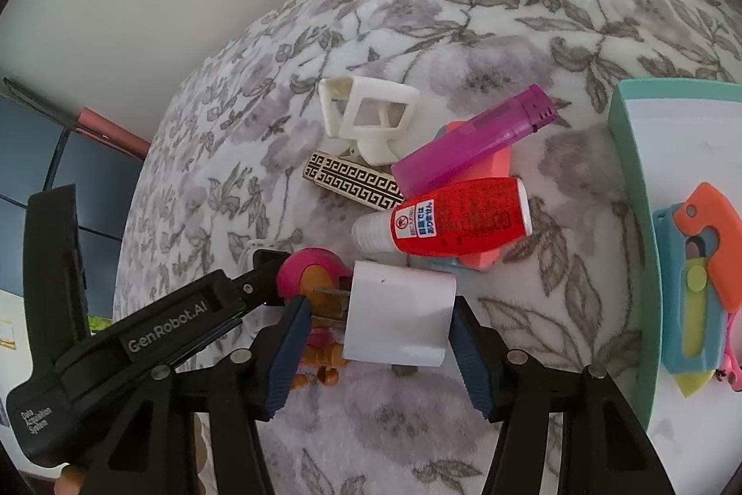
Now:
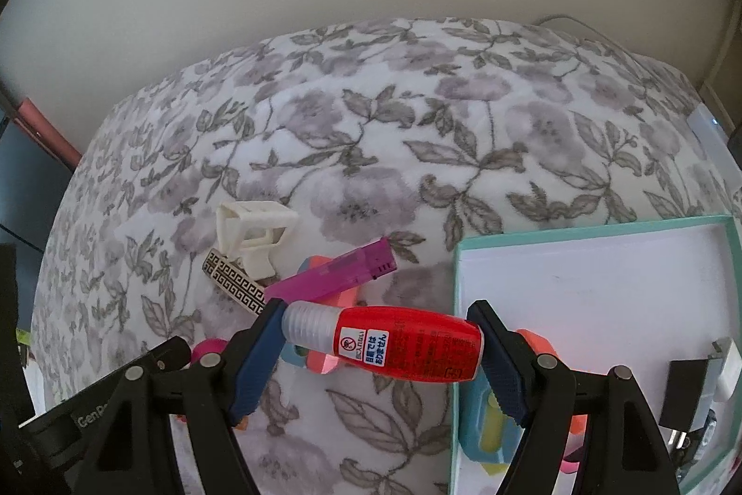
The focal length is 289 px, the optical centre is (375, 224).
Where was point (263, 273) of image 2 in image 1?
[384, 159]
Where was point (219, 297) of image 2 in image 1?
[325, 207]
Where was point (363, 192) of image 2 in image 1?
[491, 59]
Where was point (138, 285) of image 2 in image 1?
[224, 224]
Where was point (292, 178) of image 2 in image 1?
[403, 62]
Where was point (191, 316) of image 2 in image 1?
[289, 238]
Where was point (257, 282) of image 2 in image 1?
[377, 169]
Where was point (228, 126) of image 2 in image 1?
[314, 45]
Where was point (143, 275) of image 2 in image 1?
[229, 211]
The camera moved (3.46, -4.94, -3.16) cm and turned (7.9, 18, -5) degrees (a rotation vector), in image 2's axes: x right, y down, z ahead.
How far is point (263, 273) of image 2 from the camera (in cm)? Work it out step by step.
Match in image 1: (384, 159)
Lens distortion: too large to triangulate
Depth ≈ 18.6 cm
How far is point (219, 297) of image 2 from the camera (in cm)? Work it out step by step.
Match in image 1: (325, 207)
Lens distortion: too large to triangulate
Depth ≈ 19.9 cm
